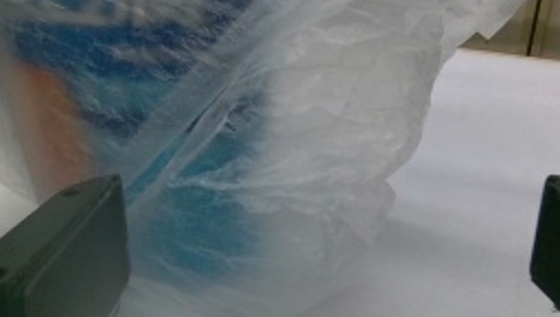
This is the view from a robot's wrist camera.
Q: Which is the closer of the two, point (x=103, y=1) or point (x=375, y=97)?
A: Point (x=375, y=97) is in front.
Q: How far is point (x=554, y=33) from me, looking through this camera?
A: Approximately 142.5cm.
Q: Range to point (x=145, y=112)?
A: Looks like 18.5cm.
Q: Estimate how far from the lens point (x=447, y=38) is.
A: That's 15.3cm.
